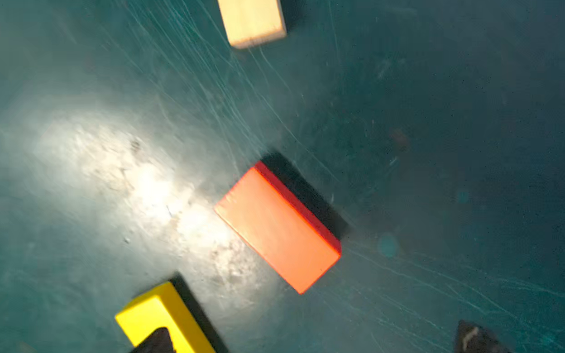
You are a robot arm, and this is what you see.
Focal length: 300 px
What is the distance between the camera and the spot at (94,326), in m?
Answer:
0.192 metres
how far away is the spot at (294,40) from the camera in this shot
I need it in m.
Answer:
0.151 metres
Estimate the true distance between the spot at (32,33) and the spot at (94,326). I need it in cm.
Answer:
15.3 centimetres
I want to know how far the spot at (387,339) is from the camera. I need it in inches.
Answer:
6.7 inches
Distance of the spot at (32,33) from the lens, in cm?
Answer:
16.5 centimetres
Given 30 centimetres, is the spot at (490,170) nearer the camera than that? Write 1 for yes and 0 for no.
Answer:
1
